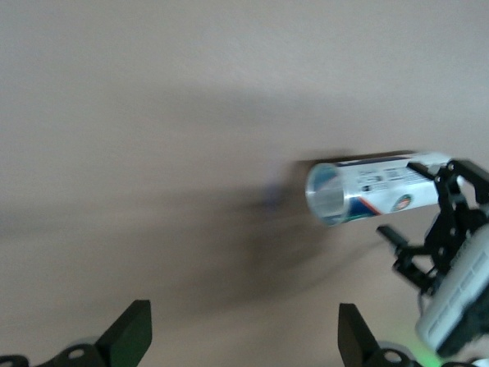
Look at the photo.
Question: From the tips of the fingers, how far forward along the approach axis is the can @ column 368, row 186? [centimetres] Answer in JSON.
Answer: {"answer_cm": 19.4}

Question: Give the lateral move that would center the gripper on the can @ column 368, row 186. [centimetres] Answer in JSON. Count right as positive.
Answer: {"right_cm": 12.5}

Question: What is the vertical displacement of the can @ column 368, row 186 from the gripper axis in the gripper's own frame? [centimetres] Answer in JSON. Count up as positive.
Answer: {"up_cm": 6.1}

